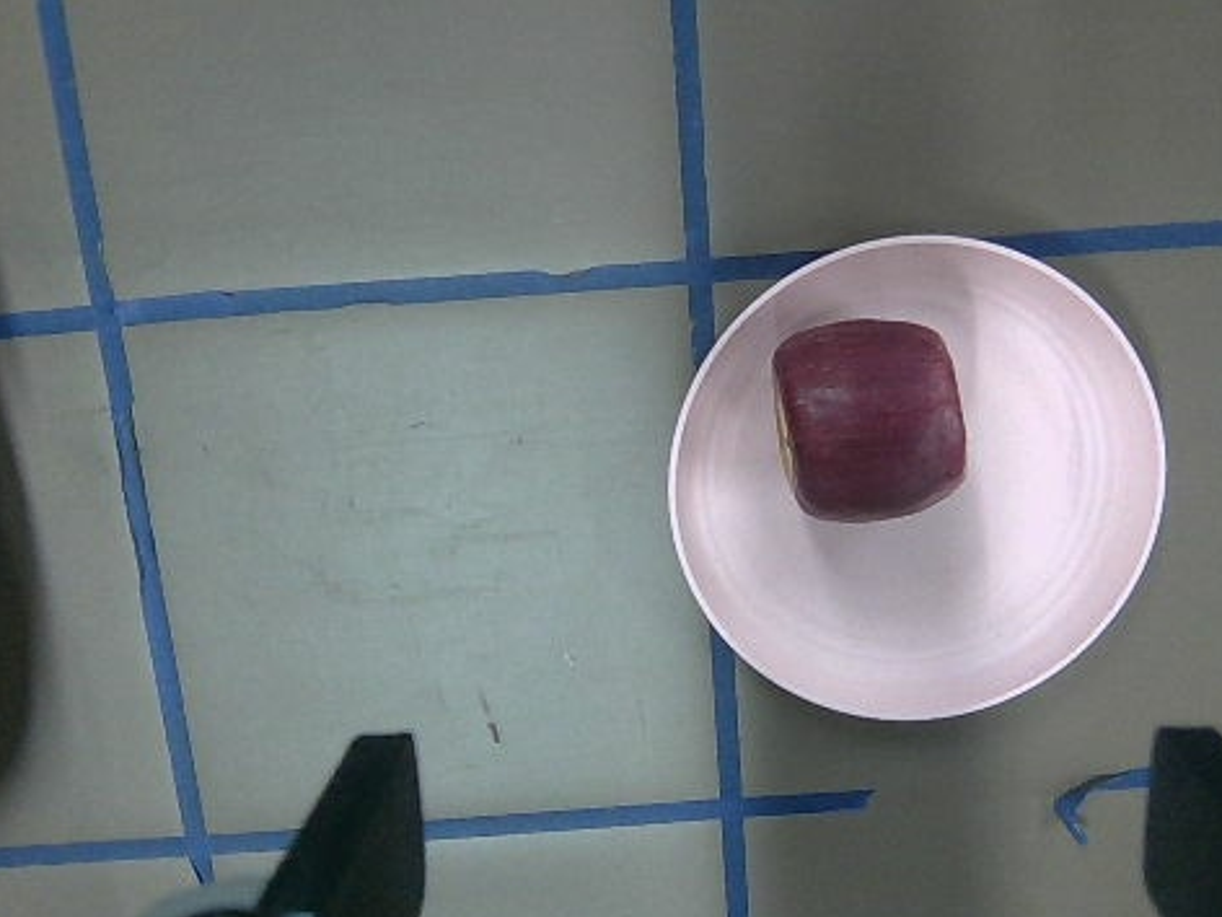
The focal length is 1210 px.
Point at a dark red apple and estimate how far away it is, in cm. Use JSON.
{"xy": [871, 431], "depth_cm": 41.8}
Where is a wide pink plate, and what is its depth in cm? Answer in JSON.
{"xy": [941, 612], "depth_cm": 51.2}
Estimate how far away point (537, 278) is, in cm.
48.4
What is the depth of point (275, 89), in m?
0.465
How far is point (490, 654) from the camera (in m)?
0.520
